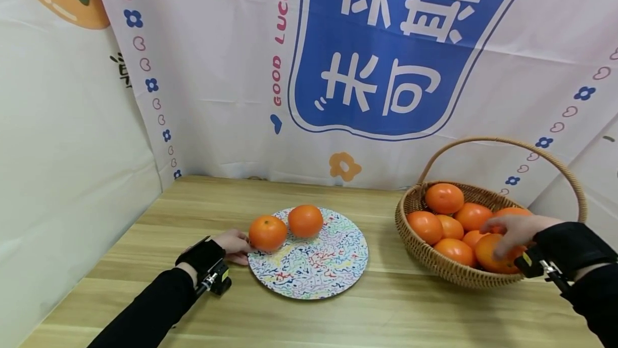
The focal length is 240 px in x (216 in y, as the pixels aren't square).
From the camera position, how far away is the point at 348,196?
2.294 ft

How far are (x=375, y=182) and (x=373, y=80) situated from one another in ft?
1.04

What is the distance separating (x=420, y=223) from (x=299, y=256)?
25.2cm

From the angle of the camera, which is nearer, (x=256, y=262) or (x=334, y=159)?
(x=256, y=262)

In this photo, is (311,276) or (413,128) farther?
(413,128)

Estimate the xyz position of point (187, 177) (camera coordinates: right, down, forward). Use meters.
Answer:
(-0.356, 0.011, 0.727)

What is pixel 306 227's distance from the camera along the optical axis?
0.53 meters

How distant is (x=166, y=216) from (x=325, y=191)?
407 mm

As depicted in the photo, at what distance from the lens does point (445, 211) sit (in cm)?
51.1

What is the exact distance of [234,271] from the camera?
18.34 inches

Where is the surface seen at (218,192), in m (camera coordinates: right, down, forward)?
(-0.248, 0.057, 0.673)

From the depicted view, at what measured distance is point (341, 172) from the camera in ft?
2.27

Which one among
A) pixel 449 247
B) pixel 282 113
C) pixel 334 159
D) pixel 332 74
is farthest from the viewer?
pixel 334 159

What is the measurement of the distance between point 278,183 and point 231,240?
0.33m

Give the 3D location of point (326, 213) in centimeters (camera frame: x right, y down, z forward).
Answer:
(4.3, 10.9, 60.6)

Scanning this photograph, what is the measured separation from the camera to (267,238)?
48.2 cm

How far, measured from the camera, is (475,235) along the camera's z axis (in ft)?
1.52

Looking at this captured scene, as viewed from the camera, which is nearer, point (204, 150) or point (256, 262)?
point (256, 262)

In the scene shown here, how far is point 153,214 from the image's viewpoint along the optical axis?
585 millimetres

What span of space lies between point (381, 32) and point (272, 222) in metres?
0.45

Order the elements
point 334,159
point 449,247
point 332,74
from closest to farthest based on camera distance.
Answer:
point 449,247 < point 332,74 < point 334,159

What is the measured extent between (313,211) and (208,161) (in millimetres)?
374

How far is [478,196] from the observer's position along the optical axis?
563 mm
